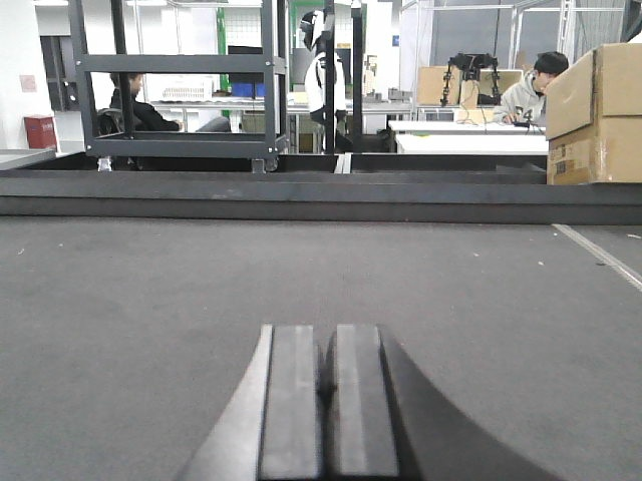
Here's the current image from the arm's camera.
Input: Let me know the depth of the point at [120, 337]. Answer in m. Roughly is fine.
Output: 0.58 meters
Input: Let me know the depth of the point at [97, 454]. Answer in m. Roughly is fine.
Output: 0.40 meters
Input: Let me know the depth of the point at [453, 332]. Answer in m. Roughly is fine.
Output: 0.59 meters
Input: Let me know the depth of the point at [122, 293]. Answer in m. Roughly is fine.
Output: 0.69 meters
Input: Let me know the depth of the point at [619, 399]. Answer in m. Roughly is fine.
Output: 0.46 meters
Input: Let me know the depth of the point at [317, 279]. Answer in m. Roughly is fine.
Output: 0.73 meters
